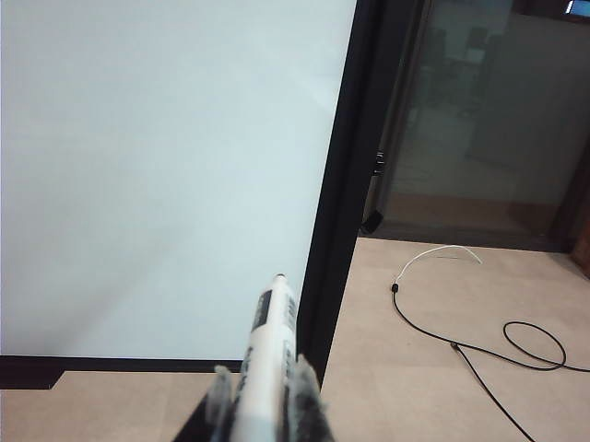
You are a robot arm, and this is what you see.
[request] How much is the distance from point (400, 172) to point (376, 24)?
[1] 80 centimeters [2] 203 centimeters [3] 127 centimeters [4] 50 centimeters
[reply] 2
[request] How much is the distance from point (382, 250) to point (275, 172)?
[1] 203 centimeters [2] 98 centimeters
[reply] 1
[request] How much is the distance from point (482, 265) to point (434, 181)?
[1] 31 centimeters [2] 53 centimeters [3] 18 centimeters [4] 90 centimeters
[reply] 2
[request] Is point (482, 265) more in the foreground than point (275, 172)?
[1] No [2] Yes
[reply] 1
